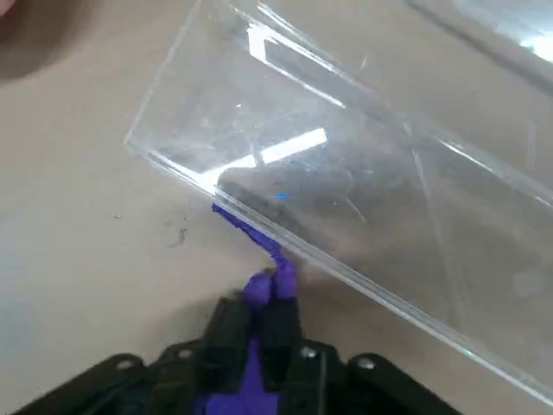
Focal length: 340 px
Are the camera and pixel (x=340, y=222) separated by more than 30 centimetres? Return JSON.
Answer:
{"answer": false}
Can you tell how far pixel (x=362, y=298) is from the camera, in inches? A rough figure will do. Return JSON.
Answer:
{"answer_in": 7}
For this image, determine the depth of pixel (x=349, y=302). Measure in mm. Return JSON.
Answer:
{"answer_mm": 186}
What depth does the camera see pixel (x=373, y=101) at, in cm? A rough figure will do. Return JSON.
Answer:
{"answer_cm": 17}
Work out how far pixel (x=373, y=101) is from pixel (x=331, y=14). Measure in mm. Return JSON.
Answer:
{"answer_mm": 49}
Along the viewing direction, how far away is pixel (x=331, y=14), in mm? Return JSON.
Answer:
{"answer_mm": 170}
